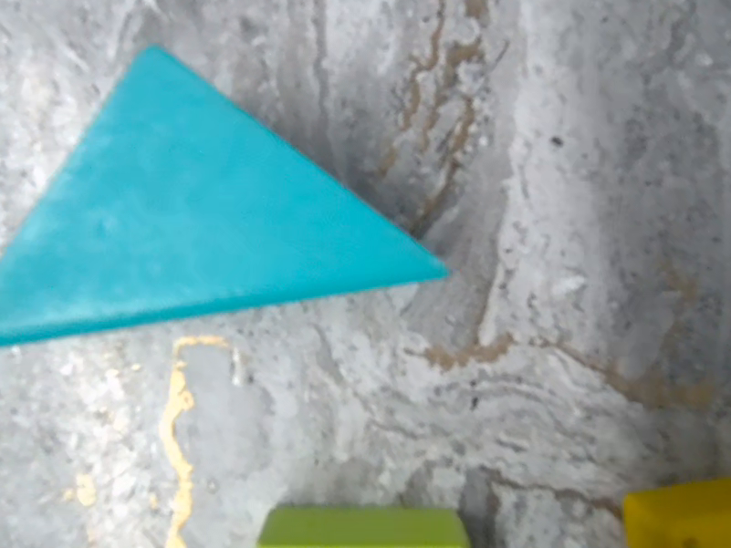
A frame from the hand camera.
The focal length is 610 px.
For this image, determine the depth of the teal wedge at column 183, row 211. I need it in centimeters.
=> 7.0 cm
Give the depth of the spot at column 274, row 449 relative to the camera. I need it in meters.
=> 0.095 m
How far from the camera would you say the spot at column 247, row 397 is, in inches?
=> 3.7 in
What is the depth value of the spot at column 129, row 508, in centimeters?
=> 9.6 cm
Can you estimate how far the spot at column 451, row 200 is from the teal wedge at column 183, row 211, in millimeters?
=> 42 mm
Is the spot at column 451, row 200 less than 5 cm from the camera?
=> No
